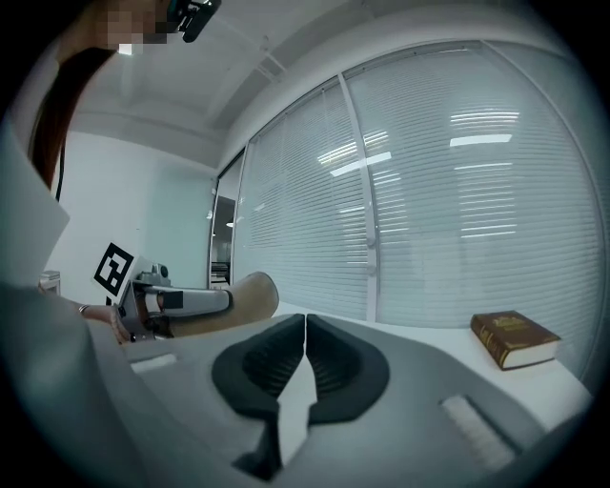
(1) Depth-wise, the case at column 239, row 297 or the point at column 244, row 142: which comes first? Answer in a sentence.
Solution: It's the case at column 239, row 297.
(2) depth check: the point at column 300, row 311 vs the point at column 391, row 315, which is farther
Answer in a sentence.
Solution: I'd go with the point at column 300, row 311.
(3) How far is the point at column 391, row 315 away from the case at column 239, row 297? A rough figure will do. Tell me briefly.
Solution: Best guess: 51 cm.
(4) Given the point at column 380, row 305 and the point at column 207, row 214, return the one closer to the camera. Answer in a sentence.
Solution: The point at column 380, row 305 sits closer.
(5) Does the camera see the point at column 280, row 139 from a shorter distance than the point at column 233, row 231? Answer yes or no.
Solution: Yes.
